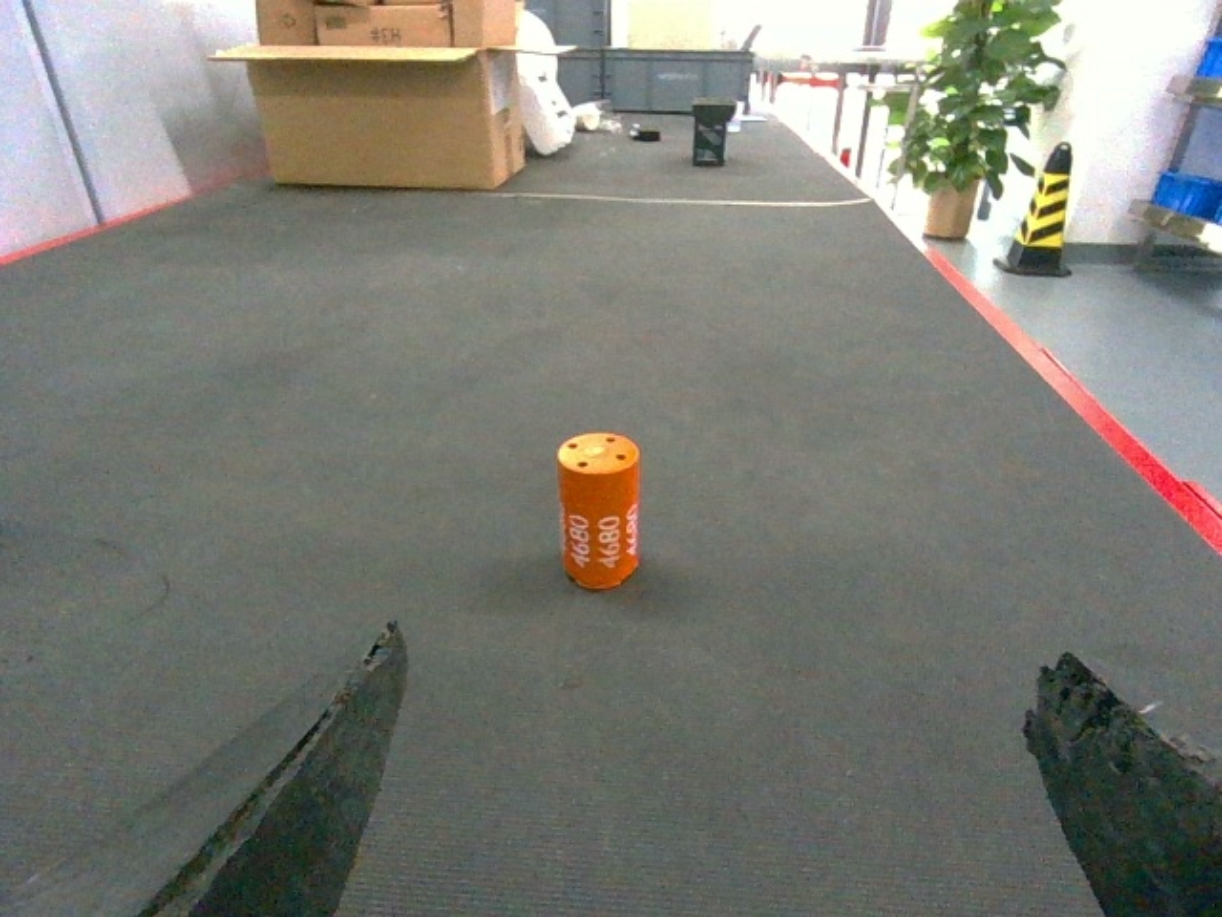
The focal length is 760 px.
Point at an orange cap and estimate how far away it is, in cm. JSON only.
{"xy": [602, 509], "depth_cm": 41.5}
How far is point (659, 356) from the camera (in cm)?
76.9
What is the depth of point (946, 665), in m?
0.40
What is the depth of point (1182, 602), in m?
0.44
